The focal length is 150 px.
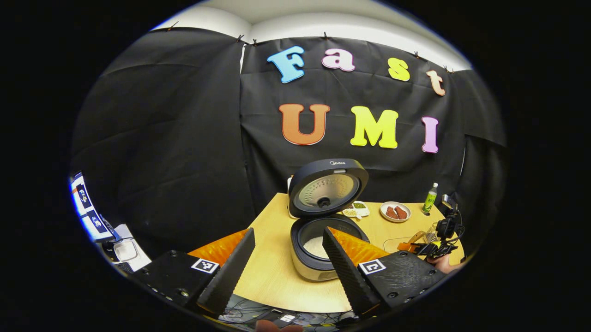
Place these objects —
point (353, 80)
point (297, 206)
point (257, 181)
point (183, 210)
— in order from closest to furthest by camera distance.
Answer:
1. point (297, 206)
2. point (183, 210)
3. point (353, 80)
4. point (257, 181)

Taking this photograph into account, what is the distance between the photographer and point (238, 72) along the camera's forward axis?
74.8 cm

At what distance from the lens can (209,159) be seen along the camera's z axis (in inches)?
29.91

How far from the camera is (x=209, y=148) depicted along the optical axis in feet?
2.456

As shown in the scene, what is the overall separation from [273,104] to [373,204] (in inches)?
36.76

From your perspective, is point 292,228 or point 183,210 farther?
point 183,210

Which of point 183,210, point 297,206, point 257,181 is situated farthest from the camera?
point 257,181

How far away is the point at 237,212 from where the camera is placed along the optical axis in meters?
0.970

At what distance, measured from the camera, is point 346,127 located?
2.791ft

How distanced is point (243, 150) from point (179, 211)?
62.6cm

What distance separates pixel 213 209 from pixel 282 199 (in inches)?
18.33

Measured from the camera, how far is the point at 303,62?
72.4 centimetres

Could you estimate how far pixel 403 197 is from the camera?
0.865 meters

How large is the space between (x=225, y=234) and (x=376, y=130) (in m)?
1.325

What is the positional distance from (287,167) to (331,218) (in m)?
0.569

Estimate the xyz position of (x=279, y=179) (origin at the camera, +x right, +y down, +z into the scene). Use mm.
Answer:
(-110, 82, 1009)

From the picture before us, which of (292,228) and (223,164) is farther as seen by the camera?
(223,164)

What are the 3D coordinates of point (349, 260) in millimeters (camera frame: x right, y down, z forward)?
(37, 72, 79)

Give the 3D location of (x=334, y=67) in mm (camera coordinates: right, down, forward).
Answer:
(251, -742, 712)

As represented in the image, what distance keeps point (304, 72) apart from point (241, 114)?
0.528 m

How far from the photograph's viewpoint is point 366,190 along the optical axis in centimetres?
92.5

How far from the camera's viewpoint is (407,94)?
661 millimetres

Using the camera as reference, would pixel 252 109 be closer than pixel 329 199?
No
